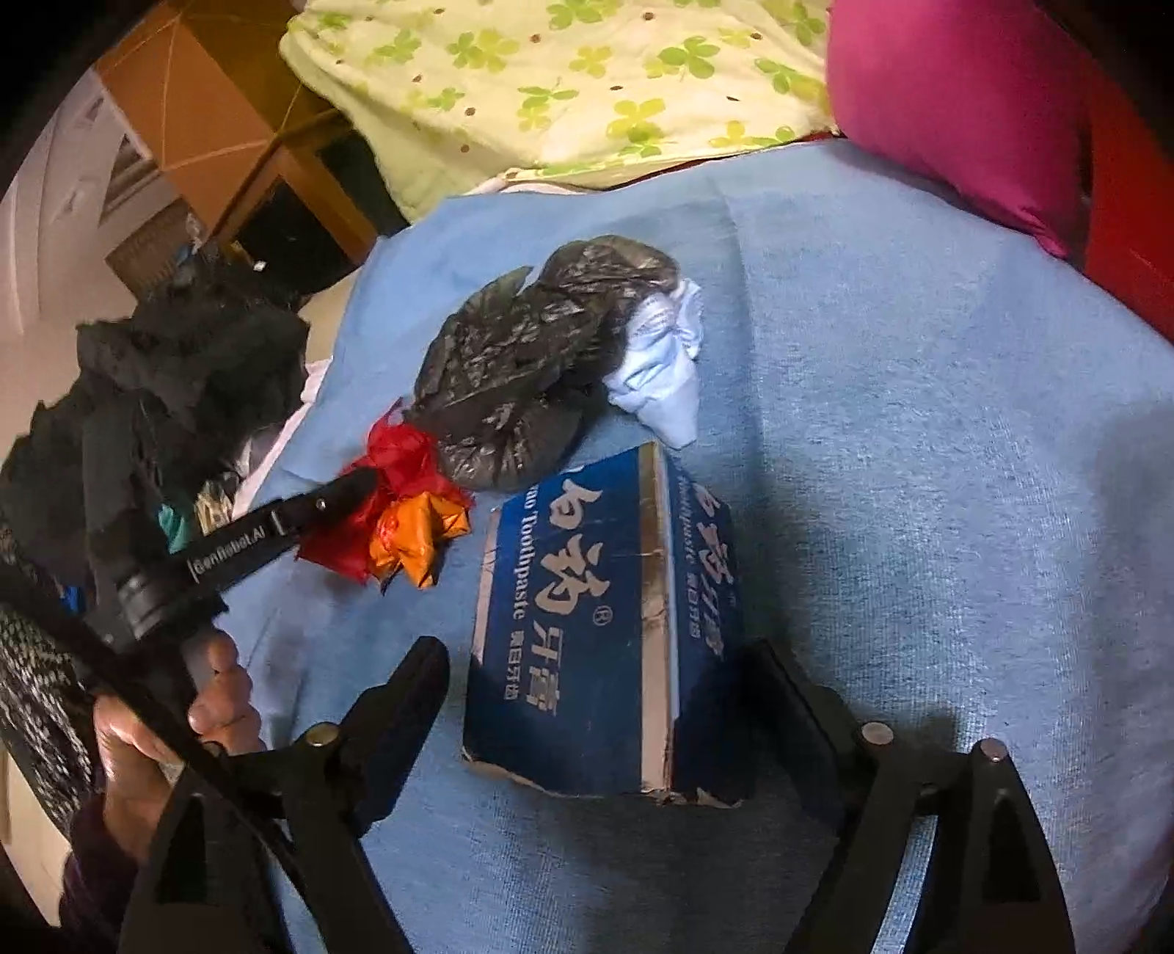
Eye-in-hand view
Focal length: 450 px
- What distance is there between the blue toothpaste box near column 609, row 614 and the black plastic bag near column 511, row 372? (in inches)
- about 3.6 in
- Quick one: is the blue toothpaste box under 3.6 in wide?
- yes
